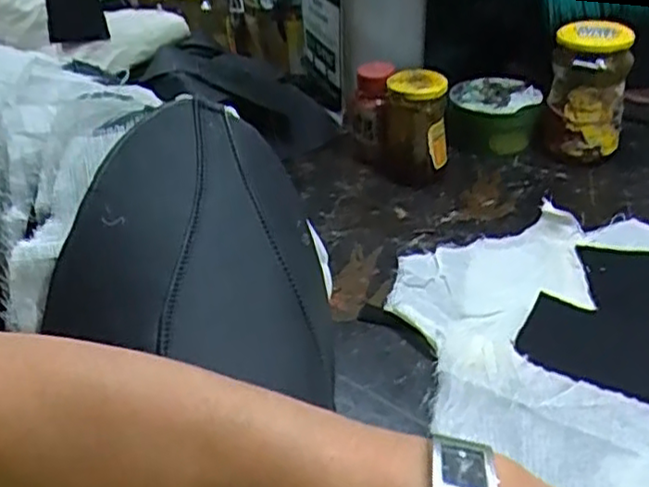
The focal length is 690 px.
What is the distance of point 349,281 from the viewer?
1.844 ft

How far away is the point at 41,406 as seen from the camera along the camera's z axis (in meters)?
0.221

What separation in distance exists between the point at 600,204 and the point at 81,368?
53.2 centimetres

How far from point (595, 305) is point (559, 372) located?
0.084 metres

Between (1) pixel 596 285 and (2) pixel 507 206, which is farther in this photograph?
(2) pixel 507 206

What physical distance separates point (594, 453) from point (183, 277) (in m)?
0.258

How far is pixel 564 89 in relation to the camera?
67.5 centimetres

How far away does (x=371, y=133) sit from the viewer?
0.679 metres

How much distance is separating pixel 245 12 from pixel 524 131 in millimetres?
366

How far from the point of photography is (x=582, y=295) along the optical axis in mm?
523

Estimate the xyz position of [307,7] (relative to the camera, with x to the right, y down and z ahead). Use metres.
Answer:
(-0.018, -0.253, 0.744)

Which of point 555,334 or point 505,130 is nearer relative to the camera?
point 555,334

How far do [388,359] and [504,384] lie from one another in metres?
0.084

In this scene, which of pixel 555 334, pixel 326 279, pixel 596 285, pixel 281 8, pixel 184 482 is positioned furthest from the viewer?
pixel 281 8

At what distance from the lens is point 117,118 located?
0.414 m

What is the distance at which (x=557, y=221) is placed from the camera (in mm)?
576

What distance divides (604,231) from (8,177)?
460mm

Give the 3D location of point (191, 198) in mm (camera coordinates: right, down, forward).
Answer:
(-66, -22, 342)

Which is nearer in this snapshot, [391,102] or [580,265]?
[580,265]

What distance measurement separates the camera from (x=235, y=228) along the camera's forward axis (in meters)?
0.360

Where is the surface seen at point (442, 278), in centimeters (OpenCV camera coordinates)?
(9.3, 2.8, 54.9)

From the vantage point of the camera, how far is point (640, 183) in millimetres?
658

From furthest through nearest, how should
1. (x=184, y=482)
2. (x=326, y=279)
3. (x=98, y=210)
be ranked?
1. (x=326, y=279)
2. (x=98, y=210)
3. (x=184, y=482)
